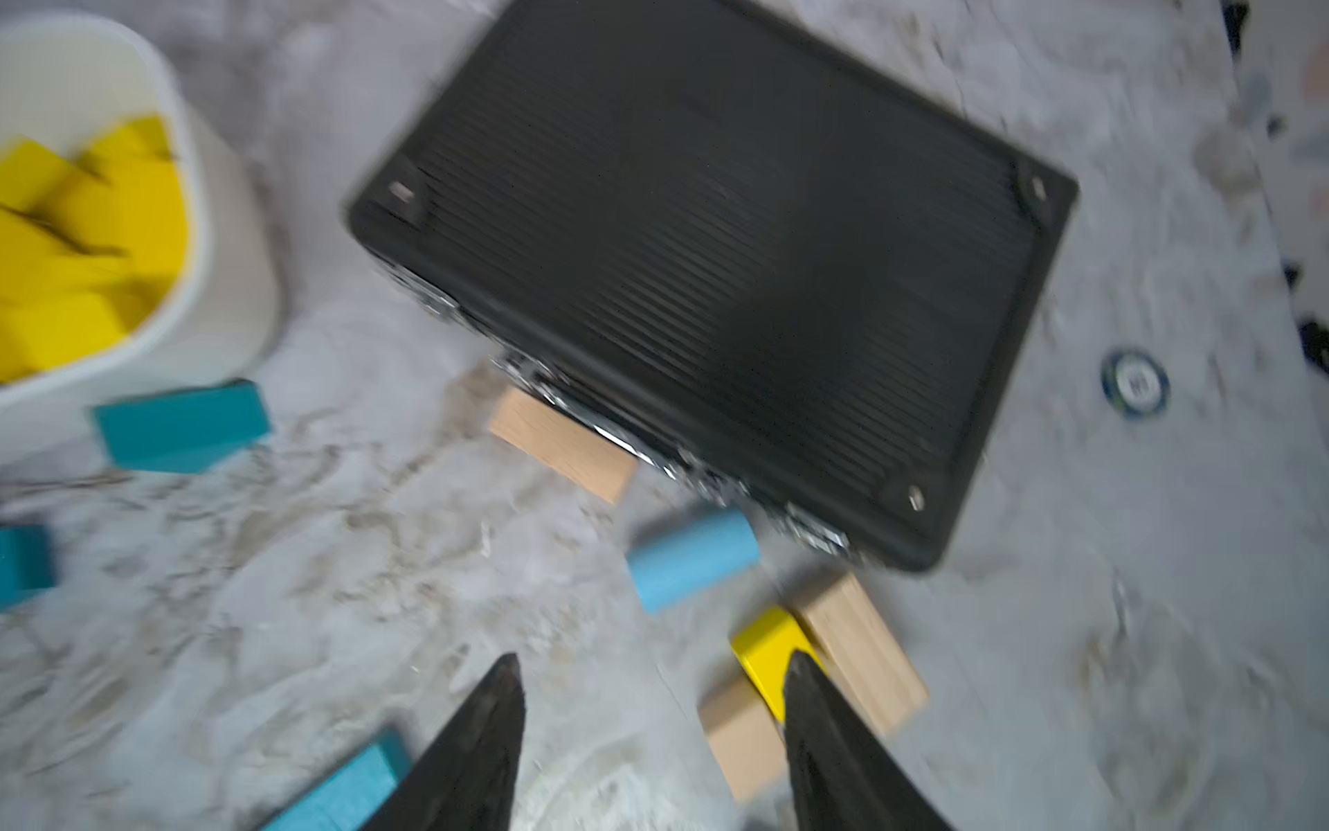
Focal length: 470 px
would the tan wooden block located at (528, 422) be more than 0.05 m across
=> no
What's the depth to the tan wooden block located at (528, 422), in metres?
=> 0.24 m
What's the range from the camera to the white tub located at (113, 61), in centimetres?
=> 22 cm
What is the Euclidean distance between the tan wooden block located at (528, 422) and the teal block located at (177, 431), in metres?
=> 0.16 m
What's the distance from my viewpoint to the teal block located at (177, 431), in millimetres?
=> 215 mm
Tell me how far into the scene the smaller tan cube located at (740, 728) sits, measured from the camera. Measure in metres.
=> 0.20 m
